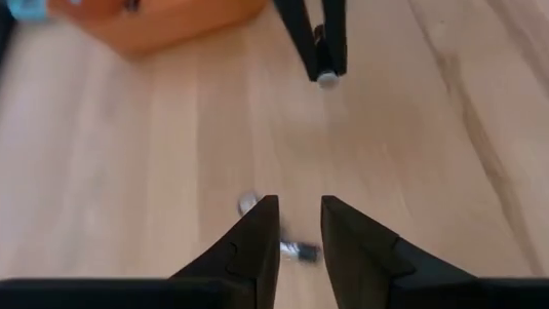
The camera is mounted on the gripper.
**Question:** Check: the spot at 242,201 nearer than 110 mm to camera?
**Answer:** no

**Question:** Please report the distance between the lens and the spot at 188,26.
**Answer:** approximately 292 mm

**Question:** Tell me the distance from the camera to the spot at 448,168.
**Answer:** approximately 197 mm

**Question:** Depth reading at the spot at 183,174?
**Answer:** approximately 262 mm

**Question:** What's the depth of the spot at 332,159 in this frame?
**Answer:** approximately 225 mm

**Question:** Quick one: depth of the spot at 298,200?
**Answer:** approximately 221 mm

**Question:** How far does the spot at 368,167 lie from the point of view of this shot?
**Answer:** approximately 214 mm

